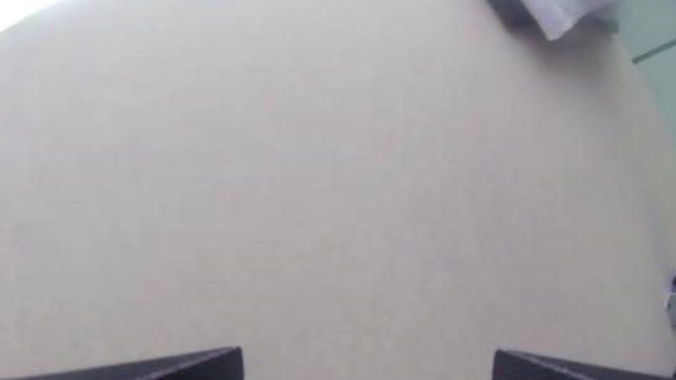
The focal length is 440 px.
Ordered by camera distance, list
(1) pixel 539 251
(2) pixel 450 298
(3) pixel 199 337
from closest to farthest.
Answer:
(3) pixel 199 337 → (2) pixel 450 298 → (1) pixel 539 251

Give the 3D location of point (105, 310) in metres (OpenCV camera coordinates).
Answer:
(-0.142, 0.067, 0.228)

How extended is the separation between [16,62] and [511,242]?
43.6cm

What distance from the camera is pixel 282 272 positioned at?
0.280 m

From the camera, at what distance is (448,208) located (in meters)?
0.353

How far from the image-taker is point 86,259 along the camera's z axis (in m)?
0.231

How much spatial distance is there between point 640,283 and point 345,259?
43.2 centimetres

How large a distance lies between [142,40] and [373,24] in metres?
0.200

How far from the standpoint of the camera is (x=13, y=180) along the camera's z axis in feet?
0.730

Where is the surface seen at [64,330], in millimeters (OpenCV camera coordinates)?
(-166, 77, 213)

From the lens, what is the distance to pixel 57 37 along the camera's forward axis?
0.258 m

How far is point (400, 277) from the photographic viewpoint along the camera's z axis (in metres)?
0.315

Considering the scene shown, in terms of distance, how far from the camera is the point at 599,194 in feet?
1.521

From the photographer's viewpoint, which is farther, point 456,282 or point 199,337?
point 456,282

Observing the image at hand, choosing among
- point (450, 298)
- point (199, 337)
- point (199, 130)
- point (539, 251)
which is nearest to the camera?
point (199, 337)

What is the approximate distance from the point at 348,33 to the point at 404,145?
0.364 feet

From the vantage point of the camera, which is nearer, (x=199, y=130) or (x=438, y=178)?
(x=199, y=130)

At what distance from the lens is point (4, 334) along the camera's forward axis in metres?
0.195

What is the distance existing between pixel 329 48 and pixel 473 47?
17.3 cm

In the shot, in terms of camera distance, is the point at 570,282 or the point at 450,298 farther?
the point at 570,282

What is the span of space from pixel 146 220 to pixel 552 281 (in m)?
0.363

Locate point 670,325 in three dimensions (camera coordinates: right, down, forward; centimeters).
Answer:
(49.6, 18.5, 48.5)

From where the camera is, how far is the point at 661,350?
1.511 ft
